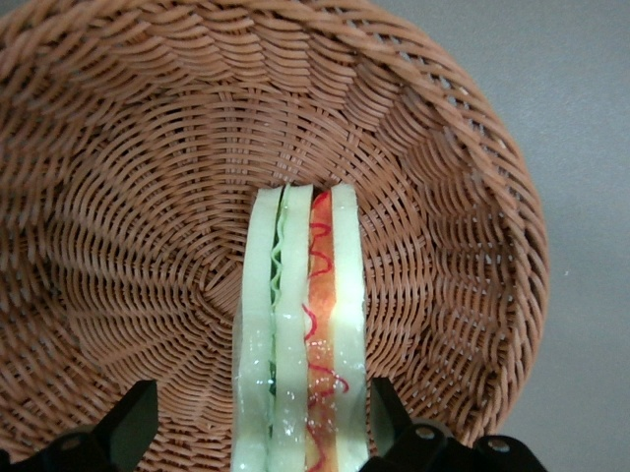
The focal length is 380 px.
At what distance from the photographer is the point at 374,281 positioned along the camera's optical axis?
20.9 centimetres

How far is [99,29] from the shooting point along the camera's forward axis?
143mm

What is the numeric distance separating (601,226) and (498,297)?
9.2cm

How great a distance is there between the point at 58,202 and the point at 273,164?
0.377ft

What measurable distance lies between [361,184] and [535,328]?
105 mm

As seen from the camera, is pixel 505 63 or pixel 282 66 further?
pixel 505 63

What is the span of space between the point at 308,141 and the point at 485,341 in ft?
0.43

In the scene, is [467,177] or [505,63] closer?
[467,177]

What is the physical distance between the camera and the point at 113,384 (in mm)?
233

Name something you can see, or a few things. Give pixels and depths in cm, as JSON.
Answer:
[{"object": "sandwich", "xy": [300, 324], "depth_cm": 14.9}, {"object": "basket", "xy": [463, 177], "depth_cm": 16.3}]

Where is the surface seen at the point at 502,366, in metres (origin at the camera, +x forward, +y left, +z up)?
(0.180, -0.088, -0.060)

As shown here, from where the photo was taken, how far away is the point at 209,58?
0.16 metres

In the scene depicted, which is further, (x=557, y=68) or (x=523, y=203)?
(x=557, y=68)

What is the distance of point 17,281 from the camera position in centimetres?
19.9

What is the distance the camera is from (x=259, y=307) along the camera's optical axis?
155 millimetres

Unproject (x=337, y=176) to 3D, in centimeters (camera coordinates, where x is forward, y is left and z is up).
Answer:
(19.2, -1.0, 3.2)

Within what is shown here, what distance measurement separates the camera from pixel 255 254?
16.4 cm

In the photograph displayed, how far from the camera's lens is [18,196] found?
18.4 centimetres
